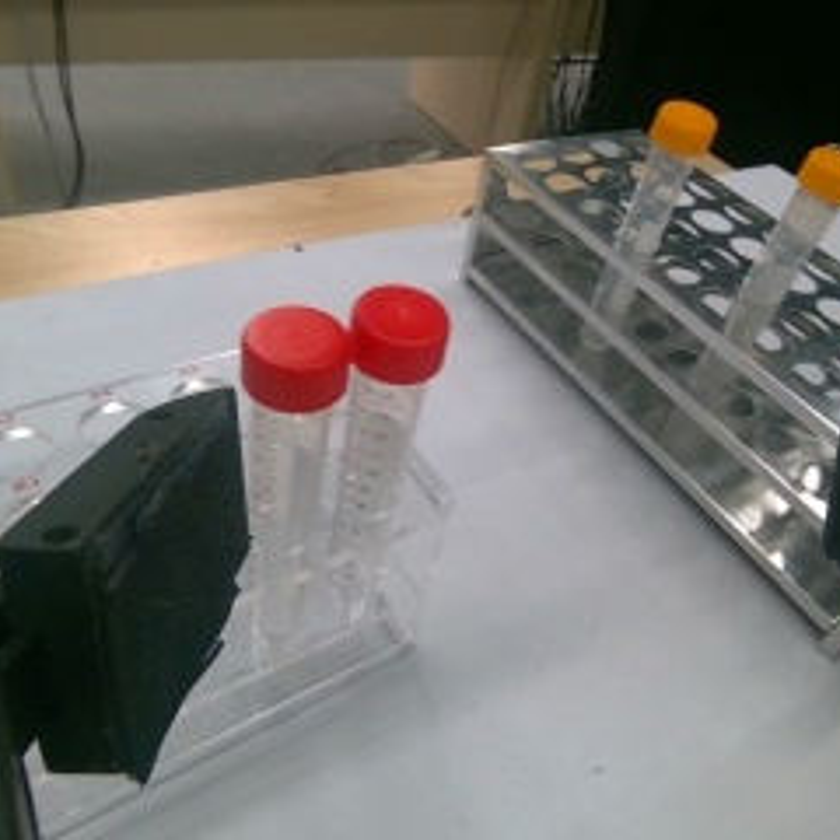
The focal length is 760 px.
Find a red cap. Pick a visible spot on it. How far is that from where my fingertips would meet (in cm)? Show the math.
Where the fingertips would meet: pixel (525, 433), depth ~ 11.2 cm
Red cap: pixel (295, 341), depth ~ 14.4 cm
Ahead = object depth - fingertip depth = 14.4 - 11.2 = 3.2 cm
Right of the fingertips ~ -4.1 cm
Down from the fingertips ~ -1.7 cm
Total distance = sqrt(ahead**2 + right**2 + down**2) = sqrt(3.2**2 + (-4.1)**2 + (-1.7)**2) = 5.5 cm
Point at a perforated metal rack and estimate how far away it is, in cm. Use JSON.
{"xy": [743, 446], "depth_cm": 27.5}
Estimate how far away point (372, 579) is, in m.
0.21
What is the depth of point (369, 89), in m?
2.34
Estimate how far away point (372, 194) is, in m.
0.49
